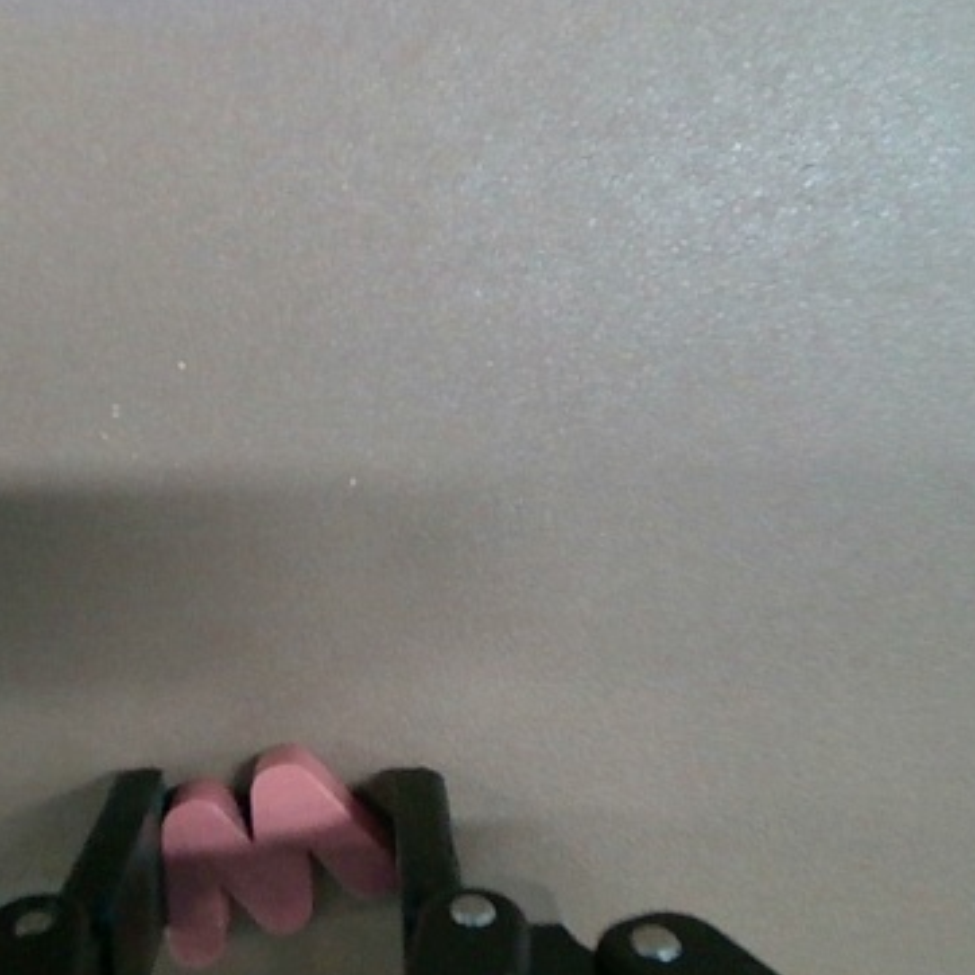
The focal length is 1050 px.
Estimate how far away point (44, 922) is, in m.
0.12
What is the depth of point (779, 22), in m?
0.15
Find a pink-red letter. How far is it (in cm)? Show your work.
Location: (267, 865)
Edge pixels: (166, 888), (366, 807)
Size in the image = sqrt((366 - 166)^2 + (888 - 807)^2) = 216 px
True size ≈ 3.1 cm
Depth = focal length * true size / size in the image = 1050 * 3.1 / 216 = 15.1 cm
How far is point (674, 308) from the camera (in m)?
0.15
